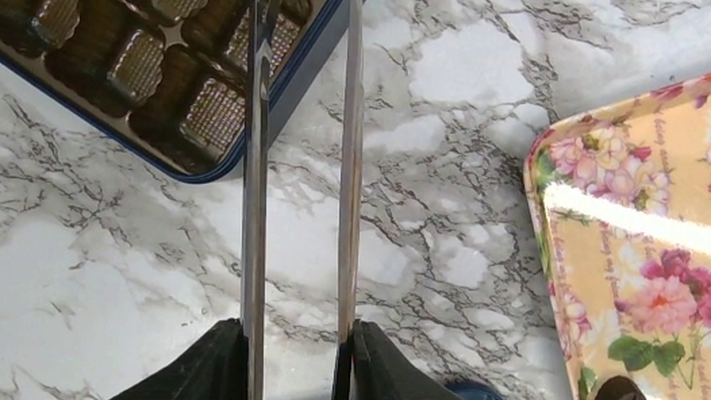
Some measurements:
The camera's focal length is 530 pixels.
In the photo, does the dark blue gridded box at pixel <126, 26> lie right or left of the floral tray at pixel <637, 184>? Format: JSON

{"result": "left"}

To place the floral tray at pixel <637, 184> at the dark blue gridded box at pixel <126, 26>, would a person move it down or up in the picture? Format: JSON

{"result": "up"}

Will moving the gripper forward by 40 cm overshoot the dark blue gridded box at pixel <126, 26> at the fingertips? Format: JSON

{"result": true}

